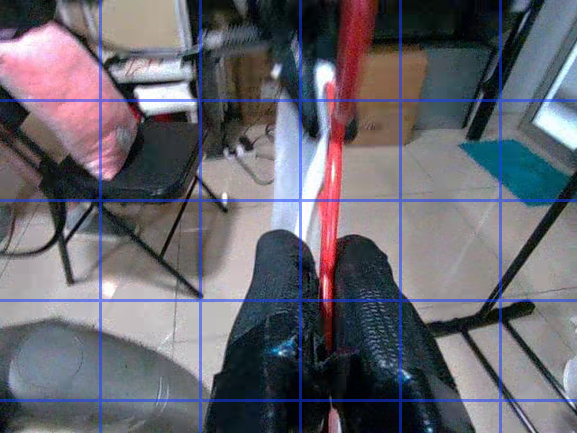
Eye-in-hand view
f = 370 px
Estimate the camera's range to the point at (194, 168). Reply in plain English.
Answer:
101.7 cm, roughly.
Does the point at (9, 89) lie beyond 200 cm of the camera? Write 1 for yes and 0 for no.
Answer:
0
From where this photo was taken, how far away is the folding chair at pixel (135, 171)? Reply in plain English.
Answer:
Estimated at 95.6 cm.
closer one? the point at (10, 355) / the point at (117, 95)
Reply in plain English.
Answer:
The point at (10, 355), I think.
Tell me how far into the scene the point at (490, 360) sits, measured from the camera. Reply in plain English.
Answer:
Close to 100.1 cm.
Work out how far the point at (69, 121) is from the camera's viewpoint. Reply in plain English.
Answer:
82.3 cm, roughly.
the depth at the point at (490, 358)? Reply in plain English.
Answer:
It's roughly 100.3 cm from the lens.
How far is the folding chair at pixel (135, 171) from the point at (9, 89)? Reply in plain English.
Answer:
I get 30.9 cm.
